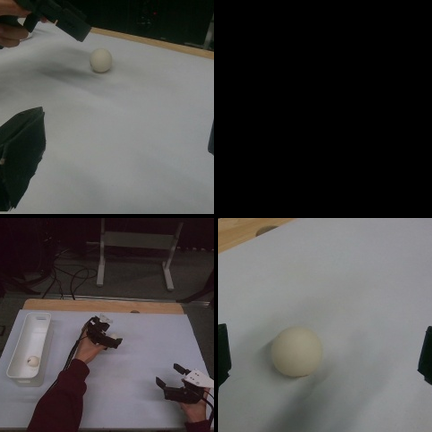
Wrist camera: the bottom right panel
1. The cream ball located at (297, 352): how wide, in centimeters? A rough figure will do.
4 cm.
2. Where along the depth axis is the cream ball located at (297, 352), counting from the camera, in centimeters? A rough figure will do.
14 cm.
